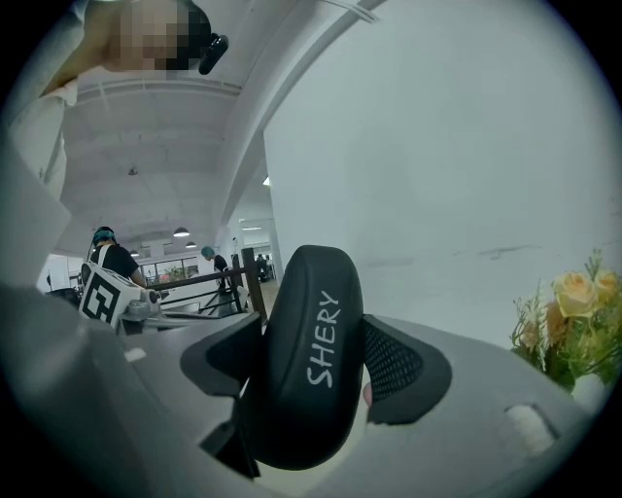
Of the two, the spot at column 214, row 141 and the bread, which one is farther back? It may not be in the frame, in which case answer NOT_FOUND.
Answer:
NOT_FOUND
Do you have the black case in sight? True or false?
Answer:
true
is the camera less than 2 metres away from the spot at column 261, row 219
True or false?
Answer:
false
